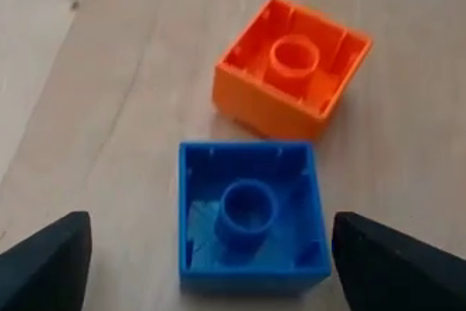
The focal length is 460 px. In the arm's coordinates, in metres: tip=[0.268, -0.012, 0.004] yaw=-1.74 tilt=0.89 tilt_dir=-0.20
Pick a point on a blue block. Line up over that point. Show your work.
Blue block: pixel (255, 212)
Where the gripper would land: (209, 239)
Error right in the image ~ 0.010 m
Error up in the image ~ 0.005 m
Image right, in the arm's axes = (cos(yaw), sin(yaw)) = (cos(-1.74), sin(-1.74)) = (-0.168, -0.986)
Image up, in the arm's axes = (-sin(yaw), cos(yaw)) = (0.986, -0.168)
Move = error right * image right + error up * image up = 0.010 * (-0.168, -0.986) + 0.005 * (0.986, -0.168) = (0.003, -0.011) m
Goal = tip + move = (0.268, -0.012) + (0.003, -0.011) = (0.271, -0.023) m
Distance to move = sqrt(0.003**2 + (-0.011)**2) = 0.011 m
Already lined up (within 0.02 m)? 0.011 < 0.02, so yes
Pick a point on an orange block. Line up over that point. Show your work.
Orange block: pixel (293, 63)
Where the gripper would land: (209, 239)
Error right in the image ~ 0.025 m
Error up in the image ~ 0.050 m
Image right, in the arm's axes = (cos(yaw), sin(yaw)) = (cos(-1.74), sin(-1.74)) = (-0.168, -0.986)
Image up, in the arm's axes = (-sin(yaw), cos(yaw)) = (0.986, -0.168)
Move = error right * image right + error up * image up = 0.025 * (-0.168, -0.986) + 0.050 * (0.986, -0.168) = (0.045, -0.033) m
Goal = tip + move = (0.268, -0.012) + (0.045, -0.033) = (0.313, -0.045) m
Distance to move = sqrt(0.045**2 + (-0.033)**2) = 0.056 m
Already lined up (within 0.02 m)? 0.056 >= 0.02, so no
